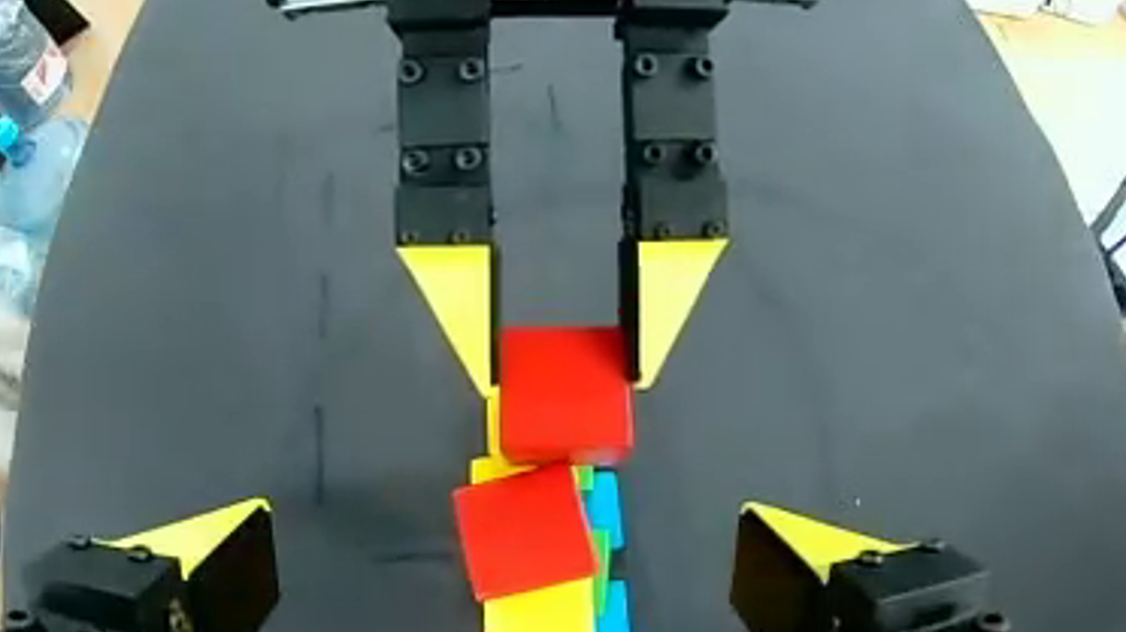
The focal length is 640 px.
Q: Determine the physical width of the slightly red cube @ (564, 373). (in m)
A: 0.031 meters
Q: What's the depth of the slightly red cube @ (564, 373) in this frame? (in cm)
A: 15.3 centimeters
